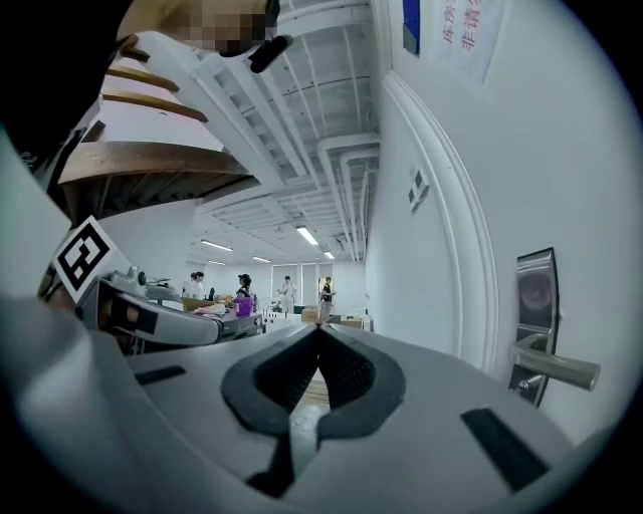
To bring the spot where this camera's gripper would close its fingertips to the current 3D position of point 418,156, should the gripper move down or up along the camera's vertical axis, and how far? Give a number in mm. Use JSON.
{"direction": "up", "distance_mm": 400}

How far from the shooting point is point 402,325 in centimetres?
83.5

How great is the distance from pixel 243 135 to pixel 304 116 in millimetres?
569

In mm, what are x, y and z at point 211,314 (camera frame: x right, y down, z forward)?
(-966, 567, 1110)

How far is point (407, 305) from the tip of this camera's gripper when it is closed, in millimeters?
862

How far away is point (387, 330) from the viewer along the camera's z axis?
4.400ft

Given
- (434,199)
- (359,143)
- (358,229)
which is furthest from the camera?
(358,229)

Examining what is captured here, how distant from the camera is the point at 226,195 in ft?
6.086

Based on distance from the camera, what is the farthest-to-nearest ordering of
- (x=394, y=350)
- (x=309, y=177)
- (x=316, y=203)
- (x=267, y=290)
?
(x=267, y=290)
(x=316, y=203)
(x=309, y=177)
(x=394, y=350)

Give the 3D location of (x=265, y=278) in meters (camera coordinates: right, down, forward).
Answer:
(-1.542, 0.783, 4.047)

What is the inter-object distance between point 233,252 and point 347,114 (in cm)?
379.1

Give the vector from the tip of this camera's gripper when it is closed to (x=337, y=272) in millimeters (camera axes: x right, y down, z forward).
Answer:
(467, 587, 4243)

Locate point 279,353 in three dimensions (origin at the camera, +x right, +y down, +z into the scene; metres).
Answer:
(-0.020, 0.051, 0.065)

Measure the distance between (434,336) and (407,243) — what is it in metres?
0.484

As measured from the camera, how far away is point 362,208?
2027mm

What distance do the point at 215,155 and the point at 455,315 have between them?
176.5 centimetres

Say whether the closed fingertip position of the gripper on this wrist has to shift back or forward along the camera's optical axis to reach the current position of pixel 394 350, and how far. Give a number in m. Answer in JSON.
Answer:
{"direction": "back", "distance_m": 0.040}

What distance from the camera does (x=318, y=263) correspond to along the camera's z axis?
453.4cm

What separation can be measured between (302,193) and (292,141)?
74.4cm

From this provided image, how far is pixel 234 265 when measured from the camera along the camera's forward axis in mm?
4093

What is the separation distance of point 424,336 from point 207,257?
15.417ft

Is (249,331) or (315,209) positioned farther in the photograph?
(315,209)

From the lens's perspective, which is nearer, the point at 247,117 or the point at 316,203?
the point at 247,117

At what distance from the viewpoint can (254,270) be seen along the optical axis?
412.7 cm

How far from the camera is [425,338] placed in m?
0.480

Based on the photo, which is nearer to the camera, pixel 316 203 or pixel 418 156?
pixel 418 156

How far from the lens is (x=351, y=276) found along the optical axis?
13.916 ft
